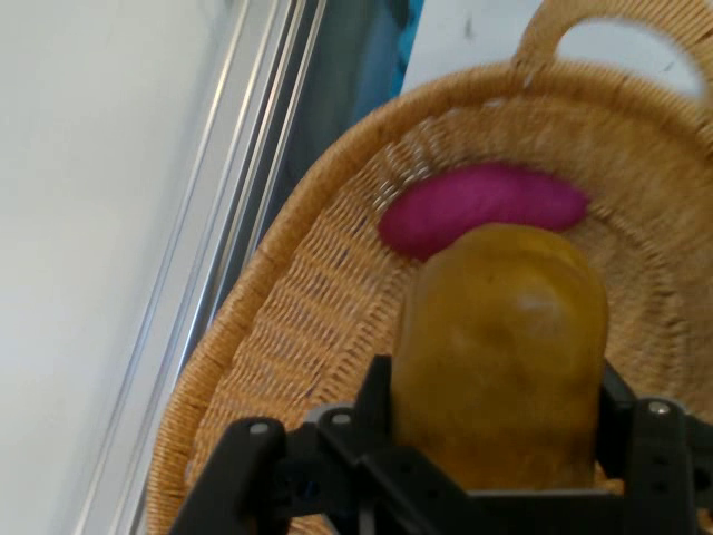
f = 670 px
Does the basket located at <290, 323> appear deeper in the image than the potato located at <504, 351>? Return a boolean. true
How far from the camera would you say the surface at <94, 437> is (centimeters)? 51.8
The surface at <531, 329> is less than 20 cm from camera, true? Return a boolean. true
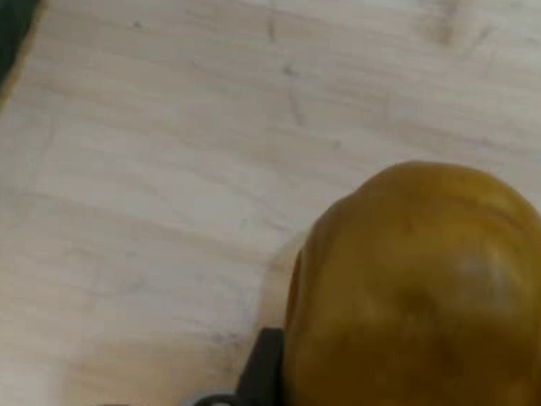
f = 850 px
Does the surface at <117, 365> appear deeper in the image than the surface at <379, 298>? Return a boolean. true
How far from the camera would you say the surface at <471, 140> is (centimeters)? 25.5
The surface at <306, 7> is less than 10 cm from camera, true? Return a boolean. false
